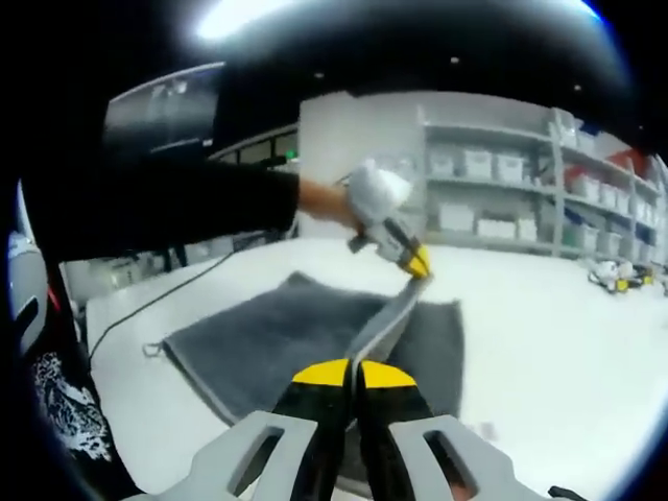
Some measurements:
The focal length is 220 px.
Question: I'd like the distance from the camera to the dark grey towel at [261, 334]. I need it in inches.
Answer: Approximately 11.1 in

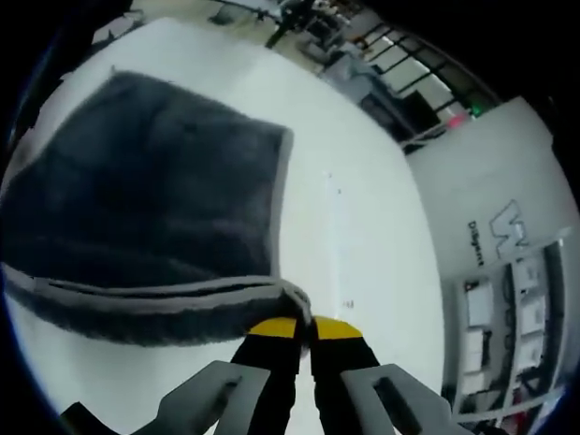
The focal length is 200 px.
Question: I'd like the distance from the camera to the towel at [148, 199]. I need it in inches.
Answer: Approximately 6.1 in

